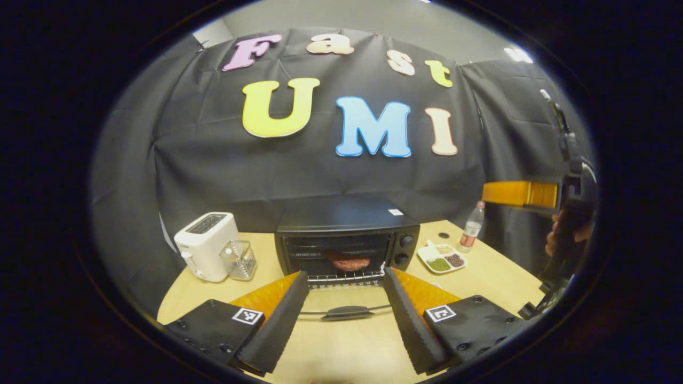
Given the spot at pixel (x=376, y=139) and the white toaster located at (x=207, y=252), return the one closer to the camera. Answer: The white toaster located at (x=207, y=252).
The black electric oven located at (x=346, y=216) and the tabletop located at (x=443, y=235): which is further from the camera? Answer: The tabletop.
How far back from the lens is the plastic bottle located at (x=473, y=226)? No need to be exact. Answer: 0.47 metres.
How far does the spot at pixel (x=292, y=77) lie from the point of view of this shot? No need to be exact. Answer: 0.56 metres.
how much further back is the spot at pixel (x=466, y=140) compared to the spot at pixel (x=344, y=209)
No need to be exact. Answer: 0.25 metres.
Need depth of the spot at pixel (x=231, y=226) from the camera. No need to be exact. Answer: 0.47 metres.
